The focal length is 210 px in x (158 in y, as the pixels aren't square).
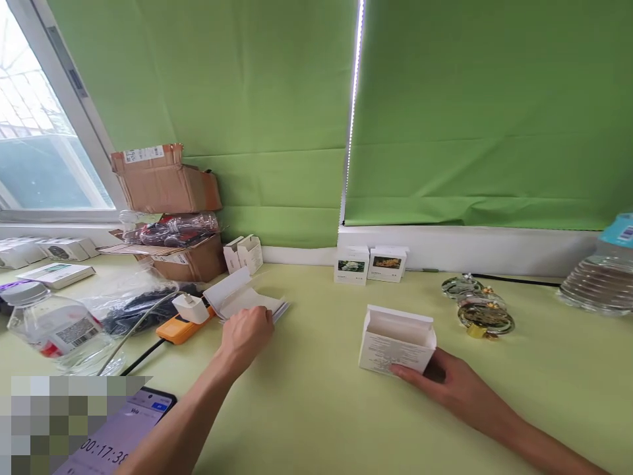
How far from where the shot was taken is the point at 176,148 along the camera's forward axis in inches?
17.28

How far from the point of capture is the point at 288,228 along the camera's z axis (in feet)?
1.943

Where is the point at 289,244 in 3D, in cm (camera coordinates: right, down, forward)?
(-8.3, 2.9, 61.3)

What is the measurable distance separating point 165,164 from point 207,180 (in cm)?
10.5

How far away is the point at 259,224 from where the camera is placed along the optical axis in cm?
61.0

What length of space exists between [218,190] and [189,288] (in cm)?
36.6

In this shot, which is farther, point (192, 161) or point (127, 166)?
point (192, 161)

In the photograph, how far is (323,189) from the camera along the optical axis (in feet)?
1.737

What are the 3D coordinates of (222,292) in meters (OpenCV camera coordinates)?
(-0.204, 0.158, 0.427)

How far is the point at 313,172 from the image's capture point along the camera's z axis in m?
0.514

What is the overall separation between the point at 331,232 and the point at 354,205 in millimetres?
141

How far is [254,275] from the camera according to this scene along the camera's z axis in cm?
56.9

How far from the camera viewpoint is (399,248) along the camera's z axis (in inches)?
21.76

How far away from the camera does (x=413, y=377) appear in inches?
11.56

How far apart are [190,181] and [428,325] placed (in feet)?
1.956

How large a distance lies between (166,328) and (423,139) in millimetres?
820

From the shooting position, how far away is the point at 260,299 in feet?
1.470

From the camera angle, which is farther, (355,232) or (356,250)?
(355,232)

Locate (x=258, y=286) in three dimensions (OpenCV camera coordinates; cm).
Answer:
(-15.3, 17.1, 52.9)

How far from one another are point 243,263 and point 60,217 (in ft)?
3.101
